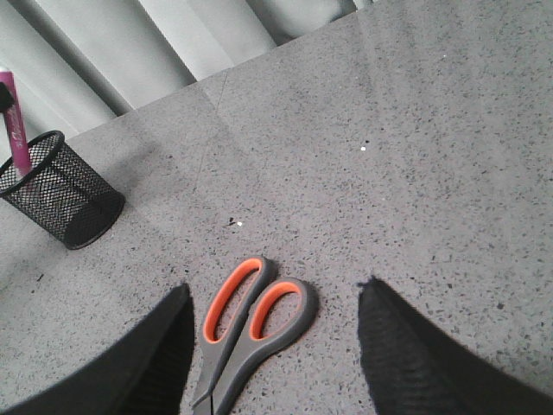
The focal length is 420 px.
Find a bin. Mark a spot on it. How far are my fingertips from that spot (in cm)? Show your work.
Where the fingertips would meet: pixel (282, 313), depth: about 11.7 cm
Bin: pixel (57, 196), depth: about 42.5 cm
Forward = object depth - fingertip depth = 42.5 - 11.7 = 30.8 cm
Right of the fingertips: about -22.2 cm
Down from the fingertips: about -3.4 cm
Straight-line distance = sqrt(forward^2 + right^2 + down^2) = sqrt(30.8^2 + (-22.2)^2 + (-3.4)^2) = 38.1 cm
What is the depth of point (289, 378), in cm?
24.5
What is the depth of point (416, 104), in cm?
35.3
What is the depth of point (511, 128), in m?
0.289
